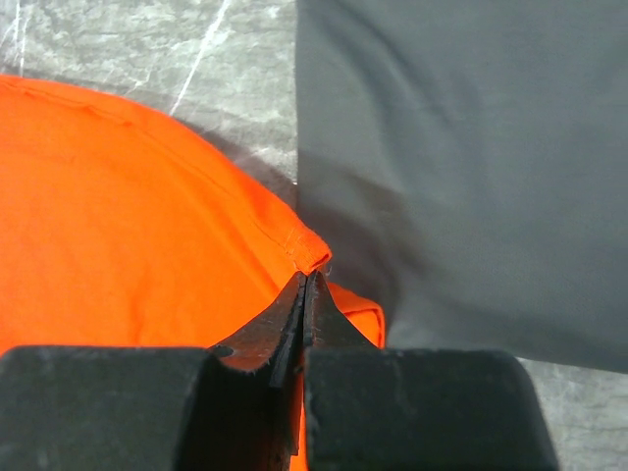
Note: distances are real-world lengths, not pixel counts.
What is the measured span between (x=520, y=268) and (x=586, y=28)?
124 mm

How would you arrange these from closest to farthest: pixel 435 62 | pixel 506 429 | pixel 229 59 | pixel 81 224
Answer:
pixel 506 429 → pixel 435 62 → pixel 229 59 → pixel 81 224

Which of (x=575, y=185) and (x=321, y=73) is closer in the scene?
(x=575, y=185)

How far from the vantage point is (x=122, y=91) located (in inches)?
11.03

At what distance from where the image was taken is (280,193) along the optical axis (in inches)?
9.84

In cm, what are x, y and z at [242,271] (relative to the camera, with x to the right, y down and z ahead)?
(-5.1, 2.5, 25.2)

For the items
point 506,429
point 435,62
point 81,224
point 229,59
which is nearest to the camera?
point 506,429

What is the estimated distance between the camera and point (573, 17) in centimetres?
19.2

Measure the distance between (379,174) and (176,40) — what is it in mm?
178

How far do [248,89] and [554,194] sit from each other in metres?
0.192

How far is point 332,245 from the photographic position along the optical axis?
0.740 ft

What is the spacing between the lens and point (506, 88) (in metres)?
0.199

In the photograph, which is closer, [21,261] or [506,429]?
[506,429]

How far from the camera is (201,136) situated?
26.4cm

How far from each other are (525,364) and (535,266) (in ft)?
0.208

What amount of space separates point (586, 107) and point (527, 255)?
7.9 centimetres

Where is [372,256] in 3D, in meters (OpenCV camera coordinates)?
(0.028, 0.013, 0.217)

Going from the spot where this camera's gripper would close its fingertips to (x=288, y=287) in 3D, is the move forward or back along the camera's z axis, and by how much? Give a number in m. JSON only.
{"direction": "back", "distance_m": 0.023}

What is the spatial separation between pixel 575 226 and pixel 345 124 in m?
0.129

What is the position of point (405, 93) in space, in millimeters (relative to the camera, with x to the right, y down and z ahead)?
(46, -77, 211)

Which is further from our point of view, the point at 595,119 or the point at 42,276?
the point at 42,276

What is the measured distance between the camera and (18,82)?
293mm

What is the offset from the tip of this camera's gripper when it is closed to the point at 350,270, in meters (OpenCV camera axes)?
(0.022, 0.003, 0.073)

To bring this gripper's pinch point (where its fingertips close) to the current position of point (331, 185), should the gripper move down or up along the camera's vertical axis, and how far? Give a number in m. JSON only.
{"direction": "up", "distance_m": 0.046}

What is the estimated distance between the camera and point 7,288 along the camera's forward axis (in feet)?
0.981

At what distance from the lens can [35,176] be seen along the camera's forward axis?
29.2cm

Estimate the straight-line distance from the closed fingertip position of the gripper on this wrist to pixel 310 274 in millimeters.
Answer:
6
